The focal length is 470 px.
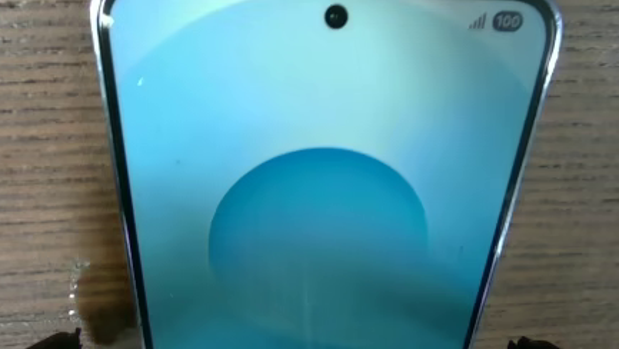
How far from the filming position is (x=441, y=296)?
0.306ft

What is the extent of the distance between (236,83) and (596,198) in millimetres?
79

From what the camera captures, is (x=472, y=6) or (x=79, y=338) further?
(x=79, y=338)

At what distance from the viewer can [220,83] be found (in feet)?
0.234

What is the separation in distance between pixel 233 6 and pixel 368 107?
1.00 inches

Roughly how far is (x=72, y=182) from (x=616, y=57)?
0.334 ft

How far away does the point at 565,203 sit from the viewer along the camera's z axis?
9.7 cm

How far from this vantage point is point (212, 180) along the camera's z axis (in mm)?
78

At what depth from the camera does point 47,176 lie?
0.272ft

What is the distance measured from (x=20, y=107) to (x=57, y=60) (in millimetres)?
11

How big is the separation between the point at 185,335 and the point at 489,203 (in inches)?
2.54

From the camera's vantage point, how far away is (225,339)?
93 millimetres

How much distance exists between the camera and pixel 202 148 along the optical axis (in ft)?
0.248

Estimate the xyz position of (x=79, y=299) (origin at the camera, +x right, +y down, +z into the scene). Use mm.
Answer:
(-48, 26, 94)

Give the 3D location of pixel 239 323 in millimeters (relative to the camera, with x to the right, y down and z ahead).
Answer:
(-14, 30, 91)

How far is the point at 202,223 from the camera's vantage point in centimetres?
8.1

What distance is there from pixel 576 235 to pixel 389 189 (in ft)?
0.163

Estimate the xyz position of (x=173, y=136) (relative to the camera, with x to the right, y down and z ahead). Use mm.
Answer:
(-22, -6, 74)

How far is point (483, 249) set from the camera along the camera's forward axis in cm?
9.0

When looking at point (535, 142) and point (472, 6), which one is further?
point (535, 142)
